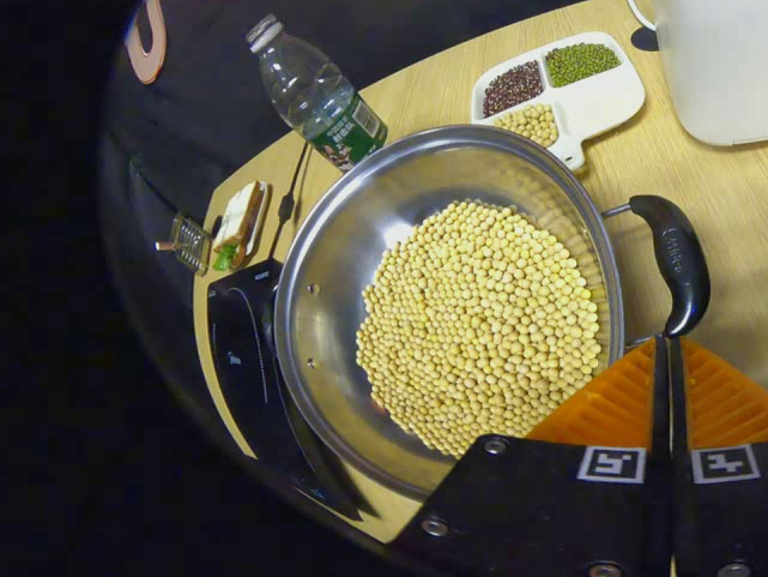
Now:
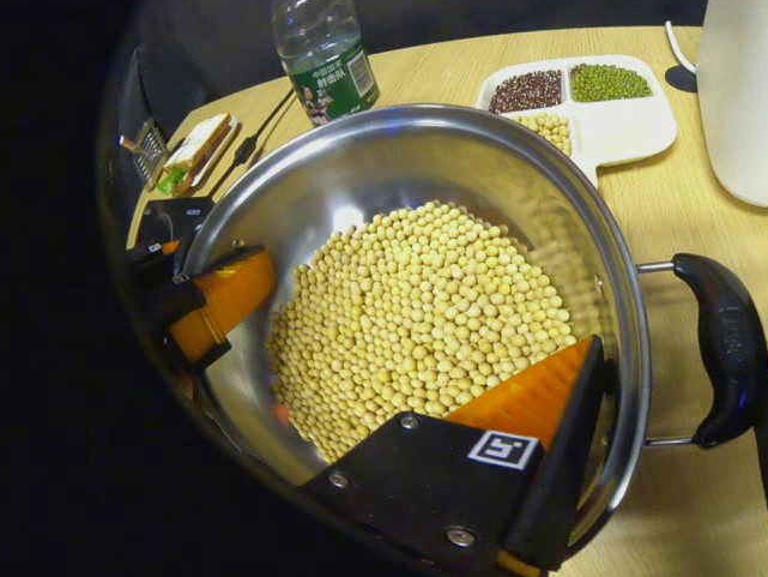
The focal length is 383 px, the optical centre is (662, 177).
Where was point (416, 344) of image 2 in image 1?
[472, 317]
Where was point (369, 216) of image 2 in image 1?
[409, 228]
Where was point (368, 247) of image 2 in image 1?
[415, 254]
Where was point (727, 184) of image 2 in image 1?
[693, 132]
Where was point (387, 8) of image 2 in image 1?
[367, 40]
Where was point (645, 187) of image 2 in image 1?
[627, 148]
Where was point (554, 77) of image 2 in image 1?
[532, 68]
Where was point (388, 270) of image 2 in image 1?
[435, 266]
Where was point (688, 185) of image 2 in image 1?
[664, 138]
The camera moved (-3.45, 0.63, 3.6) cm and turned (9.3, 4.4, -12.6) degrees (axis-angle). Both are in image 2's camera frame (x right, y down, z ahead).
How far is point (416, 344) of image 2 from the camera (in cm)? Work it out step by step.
Match in image 1: (472, 317)
Lens distortion: too large to triangulate
Depth ~ 13.3 cm
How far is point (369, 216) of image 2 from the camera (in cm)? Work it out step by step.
Match in image 1: (409, 228)
Lens distortion: too large to triangulate
Depth ~ 17.8 cm
